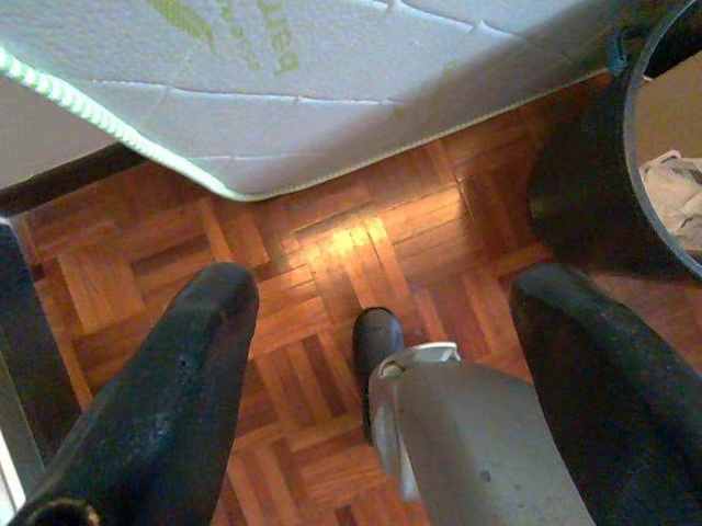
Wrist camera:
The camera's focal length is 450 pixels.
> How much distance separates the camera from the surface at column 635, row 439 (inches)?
2.5 inches
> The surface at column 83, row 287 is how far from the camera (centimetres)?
64.4 centimetres
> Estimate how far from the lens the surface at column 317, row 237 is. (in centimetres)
64.0 centimetres
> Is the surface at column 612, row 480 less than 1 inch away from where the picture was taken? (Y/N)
N
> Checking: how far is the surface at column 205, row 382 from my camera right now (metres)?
0.066 metres
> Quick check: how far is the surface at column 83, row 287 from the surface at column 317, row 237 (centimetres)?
34.8 centimetres
